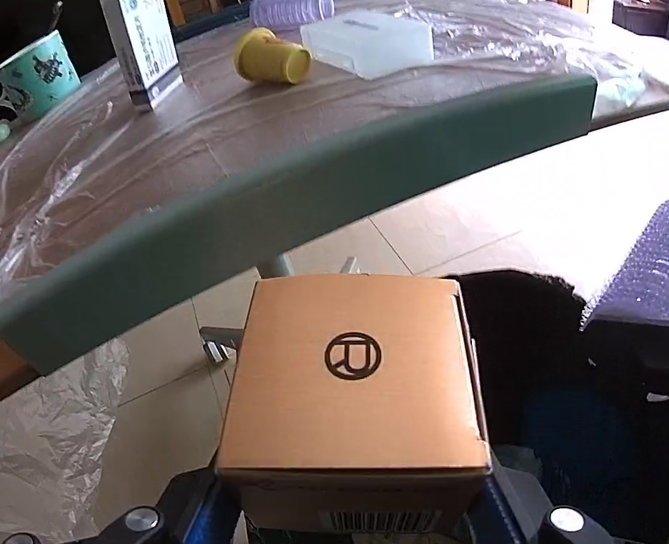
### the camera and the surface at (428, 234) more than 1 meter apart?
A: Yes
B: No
A

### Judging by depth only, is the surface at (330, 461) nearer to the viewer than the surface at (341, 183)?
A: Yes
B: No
A

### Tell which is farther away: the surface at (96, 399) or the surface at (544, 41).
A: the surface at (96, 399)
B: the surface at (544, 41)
A

